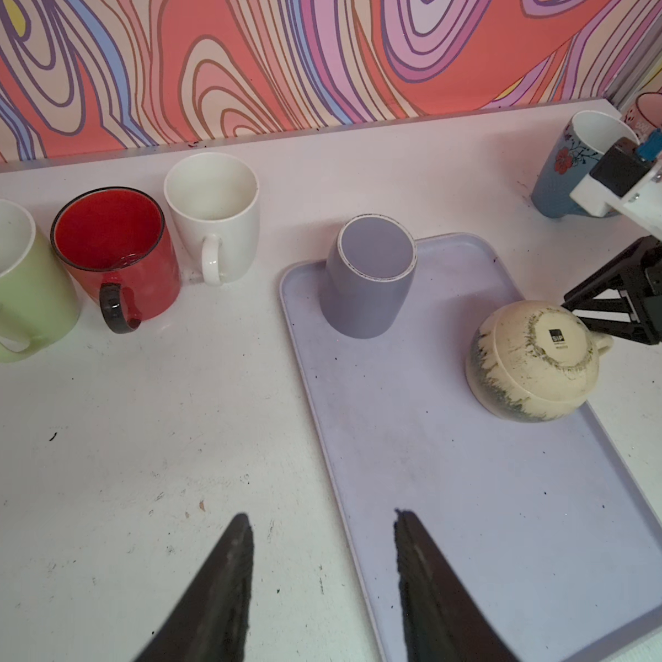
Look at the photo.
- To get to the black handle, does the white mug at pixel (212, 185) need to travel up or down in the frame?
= down
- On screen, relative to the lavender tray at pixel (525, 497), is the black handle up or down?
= up
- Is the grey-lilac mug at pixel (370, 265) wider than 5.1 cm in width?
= yes
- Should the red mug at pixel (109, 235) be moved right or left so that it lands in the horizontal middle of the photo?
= right
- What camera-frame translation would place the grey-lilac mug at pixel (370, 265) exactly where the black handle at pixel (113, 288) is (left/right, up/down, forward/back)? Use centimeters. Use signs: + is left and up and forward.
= (20.7, -2.2, -3.3)
